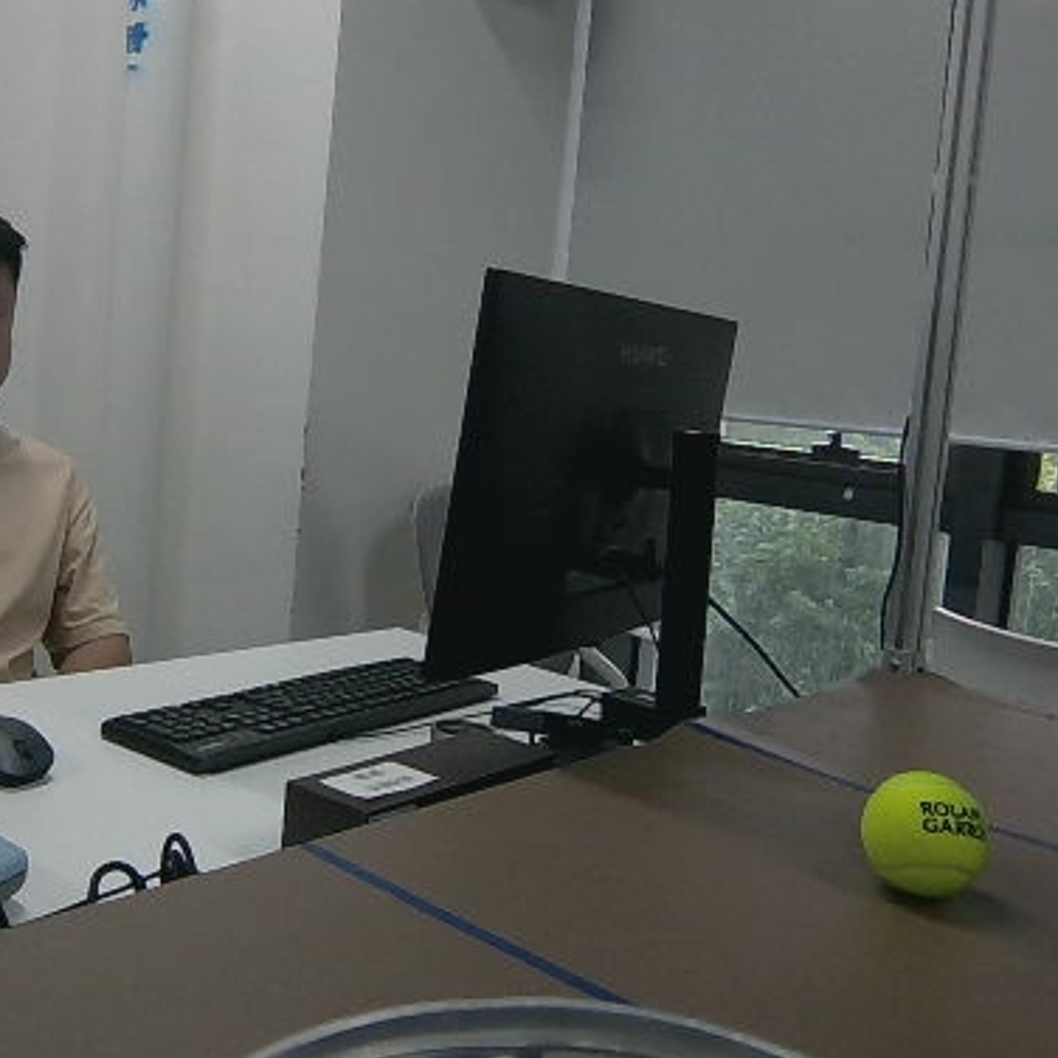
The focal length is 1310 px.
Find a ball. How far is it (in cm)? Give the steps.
Pixel: (927, 834)
Edge pixels: (862, 834), (989, 834)
Apparent span = 989 - 862 = 127 px
Real span ≈ 6.7 cm
Distance = focal length · real span / apparent span = 1310 · 6.7 / 127 = 69.1 cm
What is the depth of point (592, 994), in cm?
58.7
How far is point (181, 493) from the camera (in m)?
2.572
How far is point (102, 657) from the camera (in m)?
1.739
